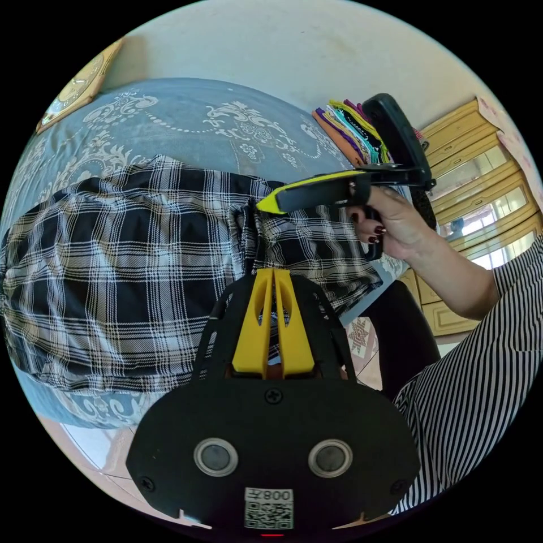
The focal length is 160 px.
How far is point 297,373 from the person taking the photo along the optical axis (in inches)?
2.42

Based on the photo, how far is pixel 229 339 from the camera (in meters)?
0.072

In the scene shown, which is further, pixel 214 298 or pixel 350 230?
pixel 350 230

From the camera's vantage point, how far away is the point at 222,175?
0.888 feet

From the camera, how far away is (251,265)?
0.803ft

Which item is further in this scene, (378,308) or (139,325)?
(378,308)

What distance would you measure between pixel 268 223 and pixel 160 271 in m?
0.202

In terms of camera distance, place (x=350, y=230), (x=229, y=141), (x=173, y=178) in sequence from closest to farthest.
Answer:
(x=173, y=178)
(x=229, y=141)
(x=350, y=230)

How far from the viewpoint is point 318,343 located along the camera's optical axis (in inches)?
2.79

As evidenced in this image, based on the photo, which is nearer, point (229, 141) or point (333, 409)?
point (333, 409)

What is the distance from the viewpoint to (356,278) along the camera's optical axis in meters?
0.386

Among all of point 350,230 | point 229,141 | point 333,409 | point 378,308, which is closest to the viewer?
point 333,409

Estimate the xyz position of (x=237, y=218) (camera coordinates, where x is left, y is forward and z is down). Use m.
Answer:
(0.067, 0.272, -0.106)

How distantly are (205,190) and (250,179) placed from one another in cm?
9.9

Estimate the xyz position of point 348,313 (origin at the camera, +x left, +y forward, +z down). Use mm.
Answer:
(-186, 364, 93)

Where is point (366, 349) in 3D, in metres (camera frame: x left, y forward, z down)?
(-1.002, 1.436, 0.796)

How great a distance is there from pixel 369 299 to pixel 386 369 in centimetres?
30.2

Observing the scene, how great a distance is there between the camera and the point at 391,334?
484mm

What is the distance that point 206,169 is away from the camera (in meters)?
0.258

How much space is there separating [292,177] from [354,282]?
334 millimetres

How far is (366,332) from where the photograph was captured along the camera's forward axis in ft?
4.807

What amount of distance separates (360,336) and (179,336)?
5.497ft

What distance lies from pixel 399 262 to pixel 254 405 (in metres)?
0.875
